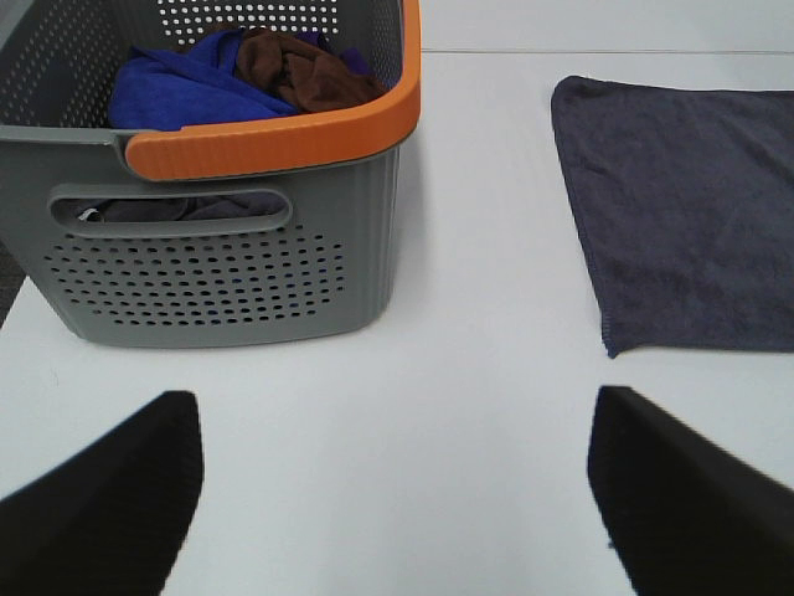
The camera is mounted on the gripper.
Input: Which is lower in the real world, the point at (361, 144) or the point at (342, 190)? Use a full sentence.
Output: The one that's lower is the point at (342, 190).
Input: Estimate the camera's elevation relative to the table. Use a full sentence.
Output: The camera is 36.3 centimetres above the table.
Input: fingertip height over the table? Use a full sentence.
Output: To bring its tips level with the table, the hand must descend 25.2 centimetres.
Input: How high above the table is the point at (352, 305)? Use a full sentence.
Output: Relative to the table, the height of the point at (352, 305) is 3.7 centimetres.
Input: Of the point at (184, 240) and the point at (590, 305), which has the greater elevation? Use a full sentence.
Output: The one that's higher is the point at (184, 240).
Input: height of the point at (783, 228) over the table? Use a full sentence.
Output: Measured up from the table, the point at (783, 228) is at 0.0 centimetres.
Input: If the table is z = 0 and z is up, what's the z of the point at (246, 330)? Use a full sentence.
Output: Measured up from the table, the point at (246, 330) is at 2.5 centimetres.
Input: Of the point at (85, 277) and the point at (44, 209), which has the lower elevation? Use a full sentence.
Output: The one that's lower is the point at (85, 277).
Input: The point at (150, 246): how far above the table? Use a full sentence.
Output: The point at (150, 246) is 11.6 centimetres above the table.
